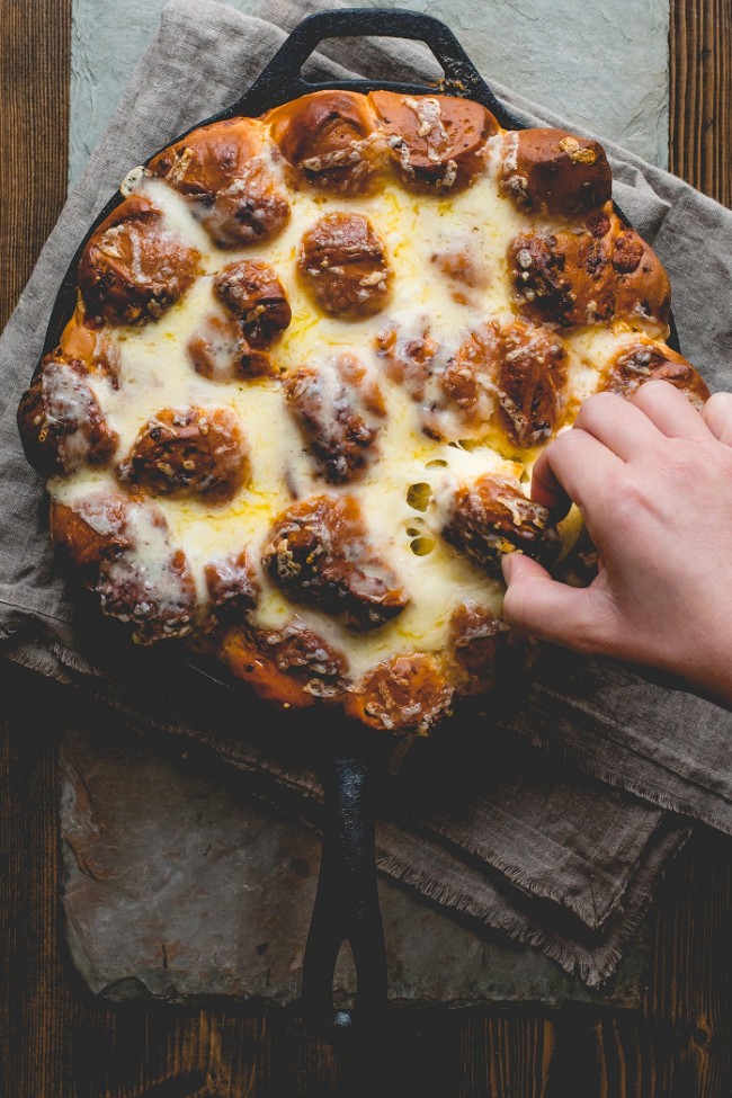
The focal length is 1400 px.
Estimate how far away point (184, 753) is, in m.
0.75
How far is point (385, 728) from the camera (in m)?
0.64
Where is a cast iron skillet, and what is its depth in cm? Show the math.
Position in the image: (351, 741)
Opposite edges: (336, 16), (336, 1025)
Size in pixels = 1025 - 16 = 1009 px
Real size ~ 46.5 cm
Distance = focal length * real size / size in pixels = 1400 * 46.5 / 1009 = 64.5 cm
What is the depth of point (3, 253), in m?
0.78
